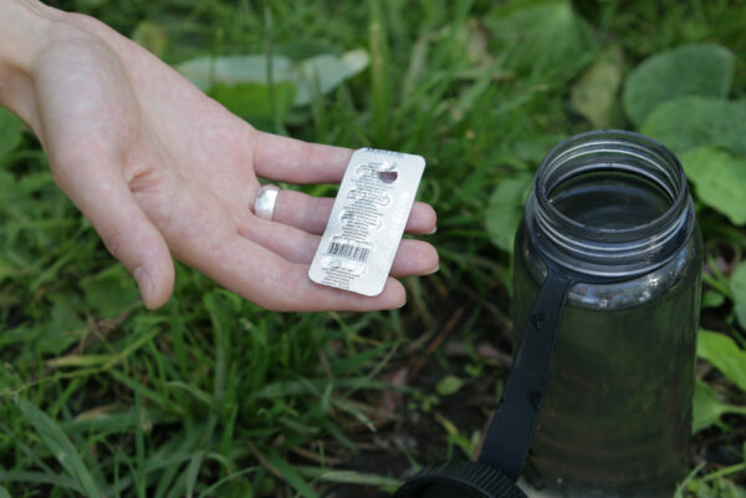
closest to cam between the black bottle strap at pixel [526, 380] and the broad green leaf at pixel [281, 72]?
the black bottle strap
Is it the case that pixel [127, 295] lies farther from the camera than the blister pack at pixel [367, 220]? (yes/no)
yes
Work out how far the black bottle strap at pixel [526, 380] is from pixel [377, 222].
116 mm
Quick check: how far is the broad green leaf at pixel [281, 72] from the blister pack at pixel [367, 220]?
255 mm
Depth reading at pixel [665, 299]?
490 mm
